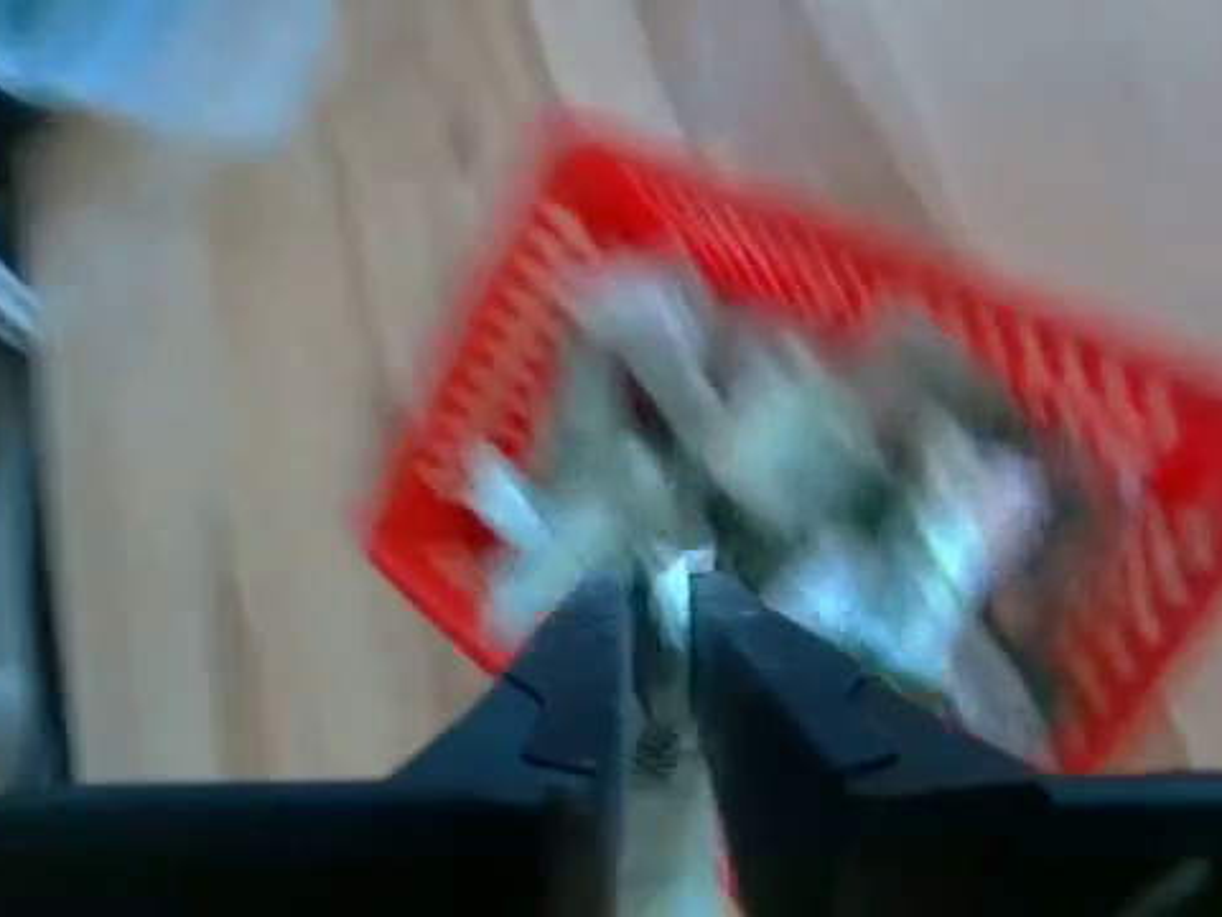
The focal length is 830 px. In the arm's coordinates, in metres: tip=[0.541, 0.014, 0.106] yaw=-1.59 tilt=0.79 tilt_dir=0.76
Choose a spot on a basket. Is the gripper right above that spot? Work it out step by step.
Basket: pixel (831, 510)
Going straight down, the gripper lands at: (823, 600)
Gap right in the picture ≈ 0.001 m
Gap up in the picture ≈ 0.017 m
Picture right, in the arm's axes = (cos(yaw), sin(yaw)) = (cos(-1.59), sin(-1.59)) = (-0.019, -1.000)
Picture up, in the arm's axes = (-sin(yaw), cos(yaw)) = (1.000, -0.019)
Move = gap right × picture right + gap up × picture up = 0.001 × (-0.019, -1.000) + 0.017 × (1.000, -0.019) = (0.017, -0.001) m
Goal = tip + move = (0.541, 0.014) + (0.017, -0.001) = (0.558, 0.013) m
Distance to move = √(0.017² + (-0.001)²) = 0.017 m
Lined up (within 0.02 m)? 0.017 < 0.02, so yes
